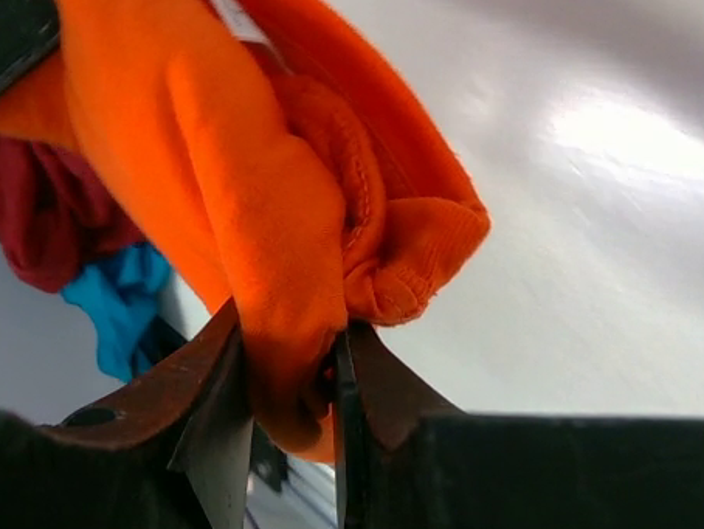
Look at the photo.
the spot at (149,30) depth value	15.0cm
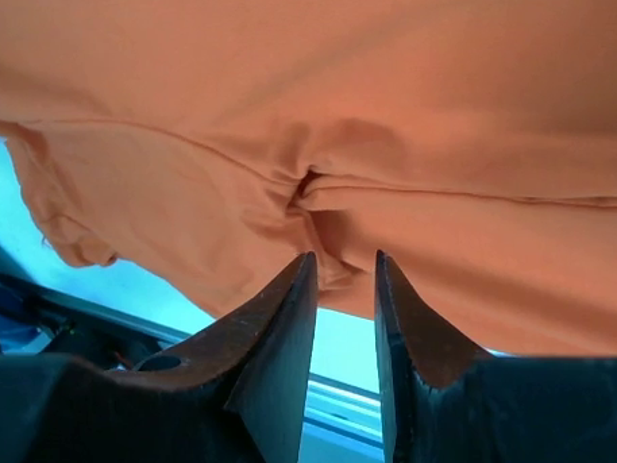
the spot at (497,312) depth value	22.1cm
